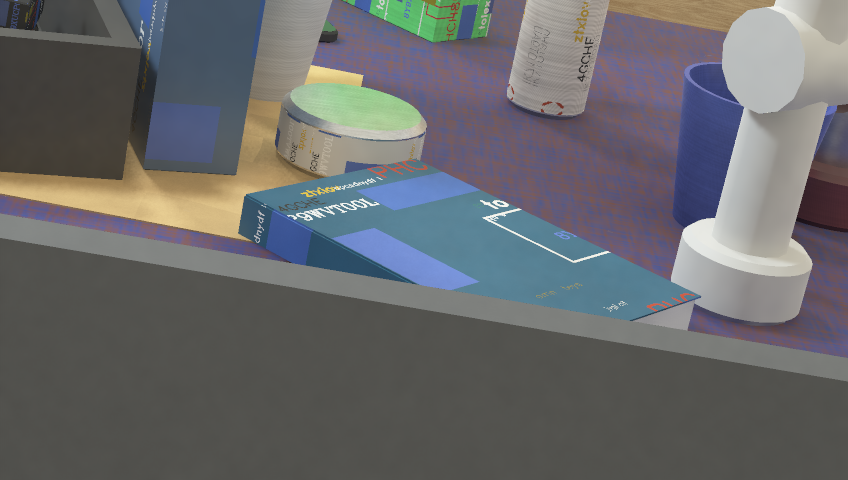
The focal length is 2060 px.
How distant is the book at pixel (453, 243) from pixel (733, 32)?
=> It's about 7.1 in.
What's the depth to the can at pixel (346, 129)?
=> 45.4 in or so.
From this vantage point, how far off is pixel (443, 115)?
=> It's 52.0 in away.
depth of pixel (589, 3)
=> It's roughly 52.2 in from the lens.
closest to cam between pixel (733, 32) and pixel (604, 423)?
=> Should be pixel (604, 423).
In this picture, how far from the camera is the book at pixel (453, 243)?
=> Depth: 41.5 in.
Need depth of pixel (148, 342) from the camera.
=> Looks like 26.7 in.
